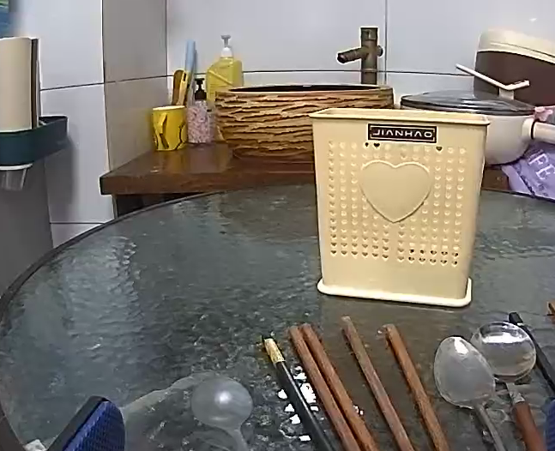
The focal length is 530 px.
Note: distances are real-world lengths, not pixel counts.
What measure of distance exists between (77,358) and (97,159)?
0.775 m

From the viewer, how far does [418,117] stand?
385 millimetres

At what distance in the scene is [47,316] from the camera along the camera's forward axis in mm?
428

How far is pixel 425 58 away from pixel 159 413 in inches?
48.67

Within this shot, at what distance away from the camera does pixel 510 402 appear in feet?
0.942

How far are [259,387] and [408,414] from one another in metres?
0.096

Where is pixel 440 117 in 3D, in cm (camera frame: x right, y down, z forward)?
(12.3, -8.4, 38.4)

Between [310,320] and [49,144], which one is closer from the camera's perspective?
[310,320]

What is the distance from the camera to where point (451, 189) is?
0.390 meters

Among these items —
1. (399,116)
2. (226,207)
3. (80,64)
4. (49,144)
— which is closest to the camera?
(399,116)

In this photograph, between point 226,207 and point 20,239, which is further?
point 20,239

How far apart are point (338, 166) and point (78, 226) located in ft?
2.805

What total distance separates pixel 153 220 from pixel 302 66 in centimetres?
81.2

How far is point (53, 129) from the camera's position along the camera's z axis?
0.929 m

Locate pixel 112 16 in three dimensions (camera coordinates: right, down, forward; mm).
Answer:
(-359, -444, 1026)

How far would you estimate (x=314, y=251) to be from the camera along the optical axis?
0.561 meters

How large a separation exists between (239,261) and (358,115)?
0.711 feet

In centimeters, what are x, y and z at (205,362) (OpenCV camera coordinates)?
(-5.2, 9.5, 35.9)

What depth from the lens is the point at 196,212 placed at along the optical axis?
725 millimetres

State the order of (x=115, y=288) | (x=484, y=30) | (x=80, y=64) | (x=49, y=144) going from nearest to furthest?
(x=115, y=288) → (x=49, y=144) → (x=80, y=64) → (x=484, y=30)

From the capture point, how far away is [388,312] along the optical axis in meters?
0.418

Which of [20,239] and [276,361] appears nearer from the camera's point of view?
[276,361]

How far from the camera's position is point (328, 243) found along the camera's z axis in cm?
44.2
